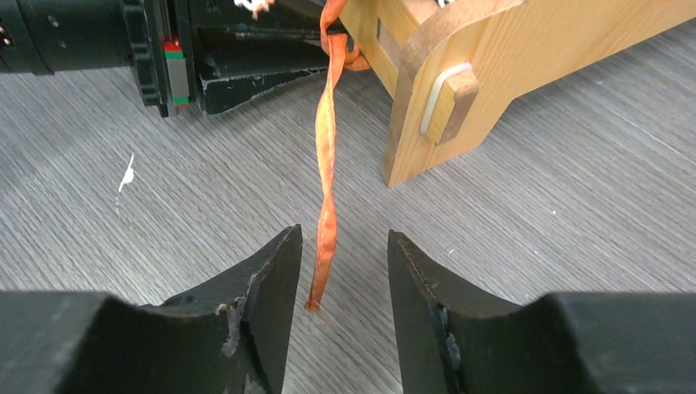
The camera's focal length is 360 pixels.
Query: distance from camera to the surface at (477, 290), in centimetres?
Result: 8.5
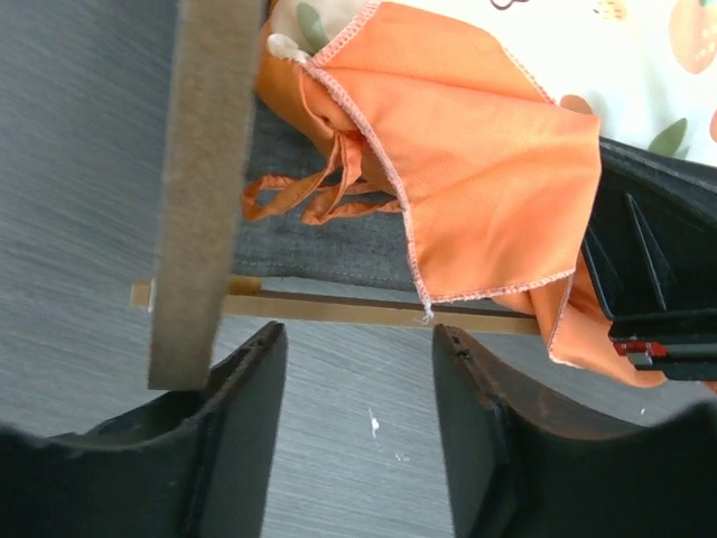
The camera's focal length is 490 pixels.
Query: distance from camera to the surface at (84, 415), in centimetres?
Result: 28.8
